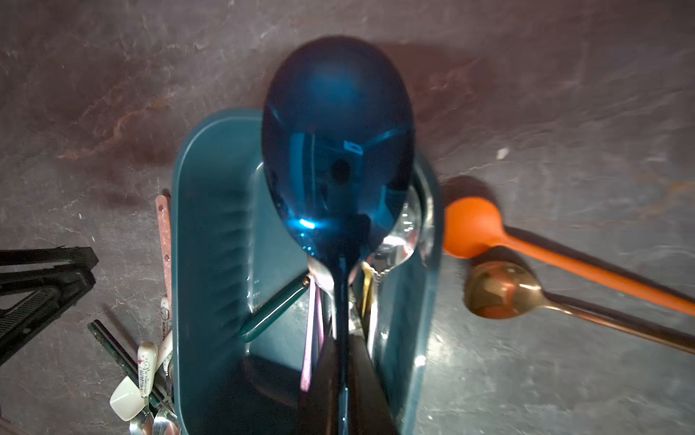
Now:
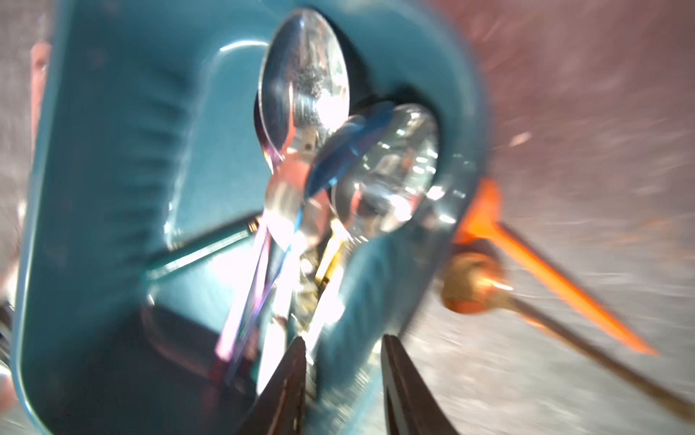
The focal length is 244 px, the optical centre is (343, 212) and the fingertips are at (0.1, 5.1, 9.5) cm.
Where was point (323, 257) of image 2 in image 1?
[362, 293]
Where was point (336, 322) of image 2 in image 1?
[386, 344]
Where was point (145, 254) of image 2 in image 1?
[239, 317]
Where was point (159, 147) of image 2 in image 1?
[235, 240]
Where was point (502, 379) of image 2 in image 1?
[568, 378]
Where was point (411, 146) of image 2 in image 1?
[395, 206]
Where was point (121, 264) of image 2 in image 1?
[225, 327]
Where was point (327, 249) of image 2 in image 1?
[364, 287]
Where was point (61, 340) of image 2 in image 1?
[200, 387]
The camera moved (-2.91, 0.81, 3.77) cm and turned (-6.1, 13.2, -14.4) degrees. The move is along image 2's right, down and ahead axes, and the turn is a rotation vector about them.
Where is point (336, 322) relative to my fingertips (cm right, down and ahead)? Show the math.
In image 1: (386, 344)
Lens distortion: small
Without the rotation = (386, 344) rotated by (6.1, -13.2, 14.4) degrees = (300, 312)
Shift in x = 300 - 336 = -36 px
Pixels from centre = 300 - 343 = -43 px
Depth = (focal length * move right - pixels from centre * move ahead) / shift = (244 * (-2.91) - (-43) * 3.77) / (-36) = (-710.04 - (-162.11)) / (-36) = -547.93 / (-36) = 15.2 cm
Right of the camera ≈ -0.4 cm
Down from the camera ≈ 6.4 cm
From the fingertips = (right, down, depth) - fingertips = (-0.4, 6.4, 15.2) - (0.1, 5.1, 9.5) = (-0.5, 1.3, 5.7) cm
If I closed now, would that point be between the fingertips? no
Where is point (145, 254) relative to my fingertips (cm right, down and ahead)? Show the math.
In image 1: (239, 317)
Lens distortion: small
Without the rotation = (239, 317) rotated by (6.1, -13.2, 14.4) degrees = (146, 261)
Shift in y = 261 - 254 = 7 px, too small to triangulate
Estimated depth ≈ 16.0 cm
Right of the camera ≈ -13.0 cm
Down from the camera ≈ 2.6 cm
From the fingertips = (right, down, depth) - fingertips = (-13.0, 2.6, 16.0) - (0.1, 5.1, 9.5) = (-13.1, -2.5, 6.5) cm
If I closed now, would that point be between the fingertips? no
